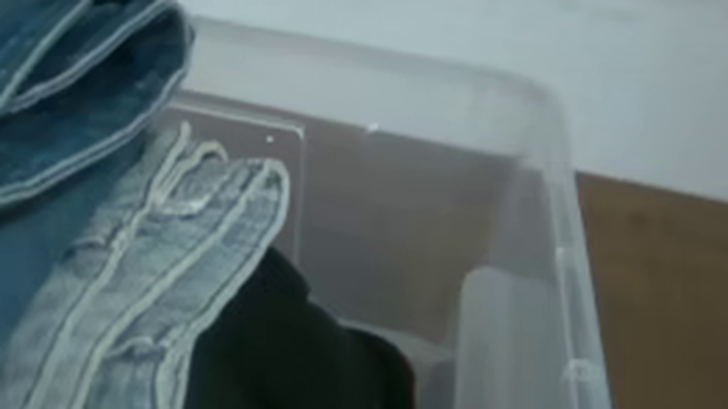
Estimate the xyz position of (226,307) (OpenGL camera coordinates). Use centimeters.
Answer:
(-3.9, -2.8, -25.4)

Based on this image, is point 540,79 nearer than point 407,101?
No

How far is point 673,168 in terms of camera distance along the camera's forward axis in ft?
2.081

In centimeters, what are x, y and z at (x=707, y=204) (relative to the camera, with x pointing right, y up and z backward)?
(22.5, 0.2, -63.1)

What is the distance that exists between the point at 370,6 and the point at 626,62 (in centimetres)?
17.1

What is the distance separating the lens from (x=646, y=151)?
2.073ft

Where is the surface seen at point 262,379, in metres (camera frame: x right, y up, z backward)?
(-0.028, -0.047, -0.247)

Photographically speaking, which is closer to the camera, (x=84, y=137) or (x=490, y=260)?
(x=84, y=137)

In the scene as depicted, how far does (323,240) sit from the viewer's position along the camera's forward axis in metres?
0.405

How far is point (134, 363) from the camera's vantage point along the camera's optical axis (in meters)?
0.208

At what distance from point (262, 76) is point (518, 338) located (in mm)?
175

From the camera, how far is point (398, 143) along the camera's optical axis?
15.12 inches

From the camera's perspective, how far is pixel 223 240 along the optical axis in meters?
0.275

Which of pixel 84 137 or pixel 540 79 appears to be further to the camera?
pixel 540 79

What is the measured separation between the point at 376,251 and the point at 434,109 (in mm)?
70

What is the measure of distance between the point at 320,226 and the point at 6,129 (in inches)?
7.42

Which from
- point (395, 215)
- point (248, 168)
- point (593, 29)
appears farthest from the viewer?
point (593, 29)

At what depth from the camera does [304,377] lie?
260 millimetres

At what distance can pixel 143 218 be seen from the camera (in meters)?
0.274

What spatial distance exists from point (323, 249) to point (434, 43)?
0.828ft

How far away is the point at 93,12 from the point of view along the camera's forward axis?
281mm

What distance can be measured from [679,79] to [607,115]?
0.050 metres

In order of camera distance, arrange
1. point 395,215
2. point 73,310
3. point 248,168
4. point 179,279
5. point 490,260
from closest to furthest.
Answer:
point 73,310, point 179,279, point 248,168, point 490,260, point 395,215
